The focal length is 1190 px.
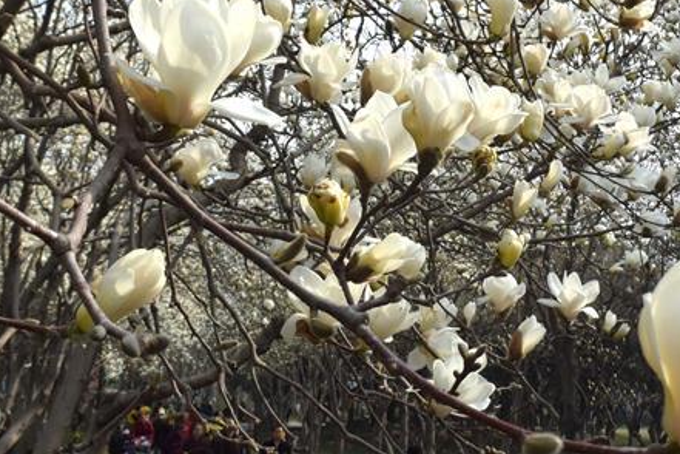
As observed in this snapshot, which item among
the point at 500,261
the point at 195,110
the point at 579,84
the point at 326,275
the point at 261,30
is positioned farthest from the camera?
the point at 579,84

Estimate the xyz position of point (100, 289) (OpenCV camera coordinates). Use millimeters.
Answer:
(-297, 78, 1490)

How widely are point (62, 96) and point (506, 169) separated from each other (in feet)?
21.2

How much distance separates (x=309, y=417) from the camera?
22020 mm

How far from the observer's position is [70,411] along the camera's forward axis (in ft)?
15.3

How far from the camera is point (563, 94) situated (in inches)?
101

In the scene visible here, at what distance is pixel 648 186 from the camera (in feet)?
8.90

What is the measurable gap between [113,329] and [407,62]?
3.12ft

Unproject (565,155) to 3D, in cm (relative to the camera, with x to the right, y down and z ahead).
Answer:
(53, -17, 279)

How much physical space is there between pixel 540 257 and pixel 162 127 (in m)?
9.73

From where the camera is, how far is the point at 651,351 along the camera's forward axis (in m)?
0.98

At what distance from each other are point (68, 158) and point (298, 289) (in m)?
10.1

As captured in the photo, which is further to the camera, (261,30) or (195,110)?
(261,30)

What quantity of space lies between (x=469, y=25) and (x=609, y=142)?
0.85m

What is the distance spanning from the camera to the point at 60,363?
6805 millimetres

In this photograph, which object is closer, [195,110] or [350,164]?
[195,110]

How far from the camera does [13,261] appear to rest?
5.78 metres

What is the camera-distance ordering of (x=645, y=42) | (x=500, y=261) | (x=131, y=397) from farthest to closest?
(x=645, y=42) → (x=131, y=397) → (x=500, y=261)

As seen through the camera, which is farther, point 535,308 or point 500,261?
point 535,308

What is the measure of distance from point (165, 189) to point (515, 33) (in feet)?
6.00

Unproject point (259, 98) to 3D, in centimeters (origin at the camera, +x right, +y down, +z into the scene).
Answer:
(-30, -48, 446)

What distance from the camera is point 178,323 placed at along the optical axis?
2042 centimetres

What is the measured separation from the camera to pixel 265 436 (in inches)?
977
